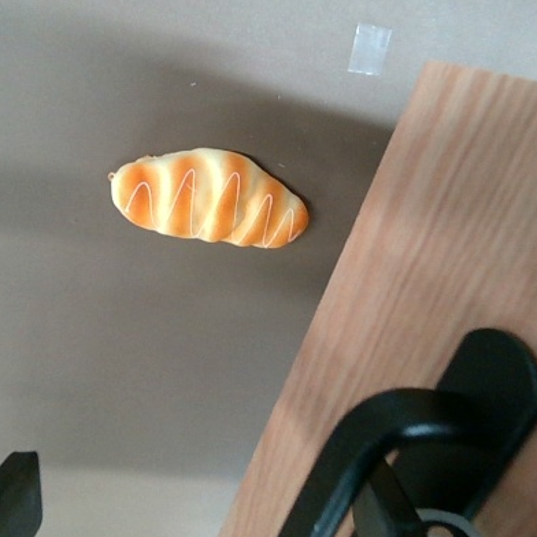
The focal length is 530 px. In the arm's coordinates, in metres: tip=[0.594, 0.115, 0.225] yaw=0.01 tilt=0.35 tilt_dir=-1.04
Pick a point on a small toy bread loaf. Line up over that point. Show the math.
Small toy bread loaf: pixel (210, 197)
Spot straight below the gripper: (154, 209)
Error right in the image ≈ 0.035 m
Error up in the image ≈ 0.006 m
Image right, in the arm's axes = (cos(yaw), sin(yaw)) = (cos(0.01), sin(0.01)) = (1.000, 0.010)
Image up, in the arm's axes = (-sin(yaw), cos(yaw)) = (-0.010, 1.000)
Move = error right × image right + error up × image up = 0.035 × (1.000, 0.010) + 0.006 × (-0.010, 1.000) = (0.035, 0.006) m
New position = tip + move = (0.594, 0.115) + (0.035, 0.006) = (0.629, 0.121) m
Distance to move = √(0.035² + 0.006²) = 0.036 m
Already lined up (within 0.02 m)? 0.036 ≥ 0.02, so no
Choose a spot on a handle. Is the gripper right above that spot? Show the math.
Handle: pixel (392, 425)
Spot straight below the gripper: (154, 209)
Error right in the image ≈ 0.043 m
Error up in the image ≈ 0.031 m, ignoring height (the point only appears below the landing spot because of the viewpoint)
Image right, in the arm's axes = (cos(yaw), sin(yaw)) = (cos(0.01), sin(0.01)) = (1.000, 0.010)
Image up, in the arm's axes = (-sin(yaw), cos(yaw)) = (-0.010, 1.000)
Move = error right × image right + error up × image up = 0.043 × (1.000, 0.010) + 0.031 × (-0.010, 1.000) = (0.043, 0.031) m
New position = tip + move = (0.594, 0.115) + (0.043, 0.031) = (0.637, 0.146) m
Distance to move = √(0.043² + 0.031²) = 0.053 m
Lined up (within 0.02 m)? 0.053 ≥ 0.02, so no
